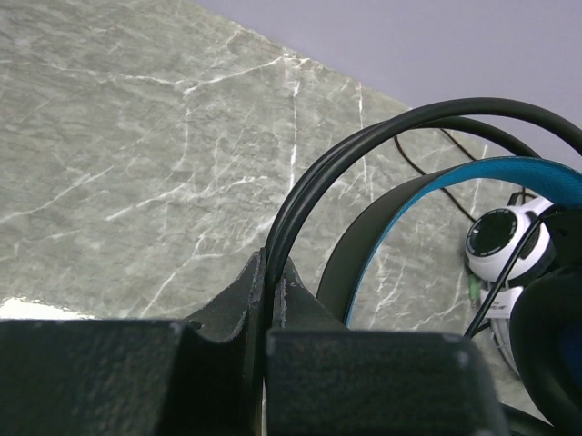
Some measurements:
The camera's distance to the spot at (26, 232) comes out to 11.6 in.
From the spot at (65, 34) to the spot at (401, 121) it is 16.7 in.
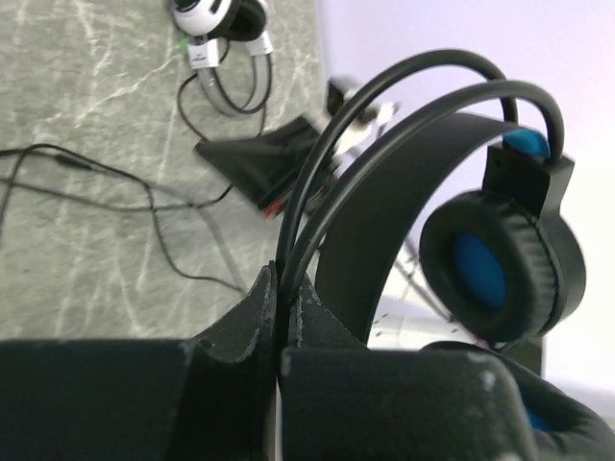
The camera's distance to the spot at (479, 42) comes out to 28.1 in.
From the spot at (264, 312) to the spot at (17, 397) it is 2.7 in.
